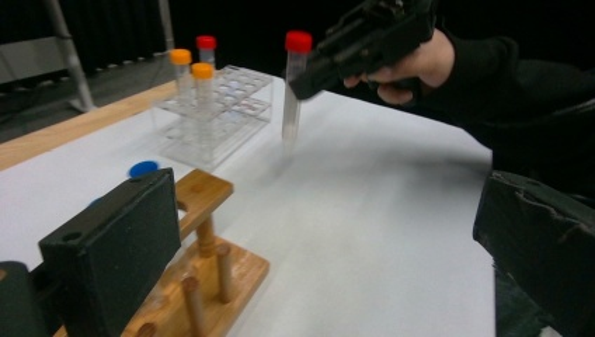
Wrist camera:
| the spot at x=230, y=23 distance from lens (centimeters) | 122.3 |
| the spot at x=152, y=149 or the spot at x=531, y=106 farther away | spot at x=152, y=149 |
| range to the spot at x=345, y=106 (centimeters) | 55.1 |
